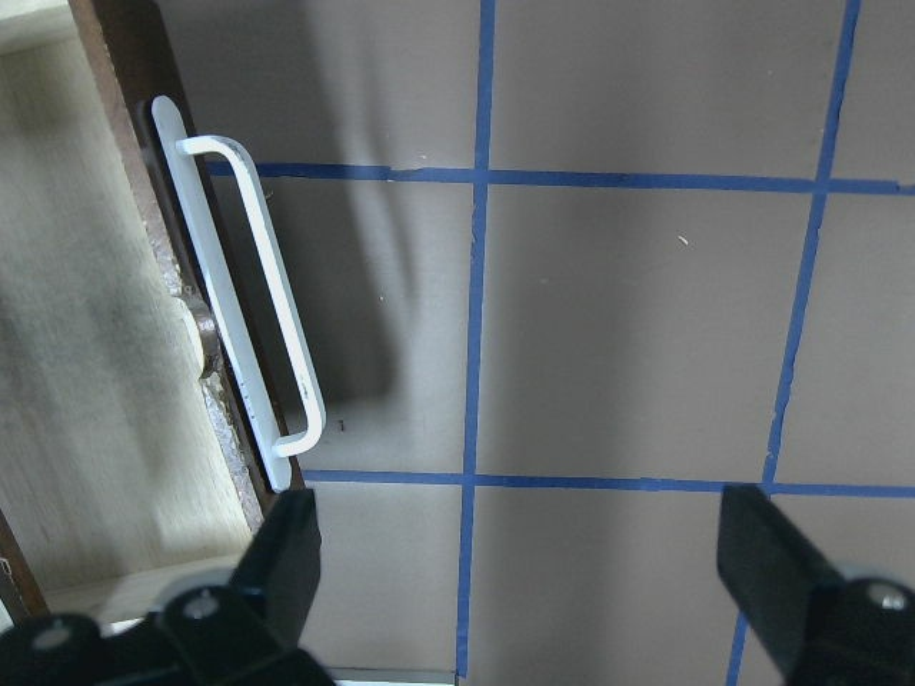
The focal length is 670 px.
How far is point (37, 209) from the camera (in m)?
0.383
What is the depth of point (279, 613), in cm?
11.2
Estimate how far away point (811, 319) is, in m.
0.494
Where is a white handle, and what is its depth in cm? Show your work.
Position in the image: (278, 449)
Edges: (202, 136), (300, 452)
Apparent size = √((300 - 202)² + (452 - 136)²) = 331 px
Real size ≈ 16.3 cm
Depth = focal length × real size / apparent size = 670 × 16.3 / 331 = 33.0 cm
